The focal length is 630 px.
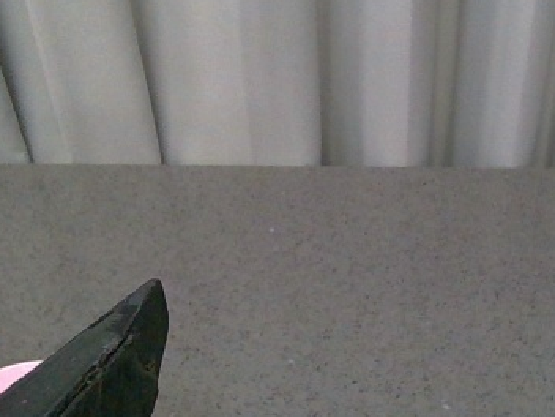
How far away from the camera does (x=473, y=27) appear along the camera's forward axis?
2.065ft

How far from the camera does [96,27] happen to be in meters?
0.614

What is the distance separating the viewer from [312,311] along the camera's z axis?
51.3 centimetres

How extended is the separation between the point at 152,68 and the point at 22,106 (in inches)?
5.66

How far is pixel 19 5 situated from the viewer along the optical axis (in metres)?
0.617

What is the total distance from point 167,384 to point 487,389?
0.226m

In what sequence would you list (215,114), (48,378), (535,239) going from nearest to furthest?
1. (48,378)
2. (535,239)
3. (215,114)

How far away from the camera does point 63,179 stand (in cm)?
70.0

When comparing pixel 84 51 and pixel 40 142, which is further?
pixel 40 142

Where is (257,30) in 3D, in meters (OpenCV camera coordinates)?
(-0.019, -0.174, 0.610)

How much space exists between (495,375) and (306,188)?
0.931ft

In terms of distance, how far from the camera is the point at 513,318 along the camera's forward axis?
0.488 metres

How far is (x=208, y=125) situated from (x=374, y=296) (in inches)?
11.12

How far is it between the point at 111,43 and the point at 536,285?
457 millimetres

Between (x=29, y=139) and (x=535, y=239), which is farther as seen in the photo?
(x=29, y=139)

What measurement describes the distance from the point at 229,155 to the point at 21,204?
8.40 inches

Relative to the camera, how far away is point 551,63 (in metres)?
0.640

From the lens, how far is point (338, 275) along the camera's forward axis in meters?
0.545

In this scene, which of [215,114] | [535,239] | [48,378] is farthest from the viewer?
[215,114]

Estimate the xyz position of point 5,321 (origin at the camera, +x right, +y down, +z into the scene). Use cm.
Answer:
(-21.1, 8.7, 53.3)

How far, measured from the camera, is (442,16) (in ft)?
2.052

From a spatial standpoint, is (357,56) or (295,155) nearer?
(357,56)

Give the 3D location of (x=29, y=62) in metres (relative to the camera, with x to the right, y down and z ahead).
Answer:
(-0.248, -0.148, 0.656)
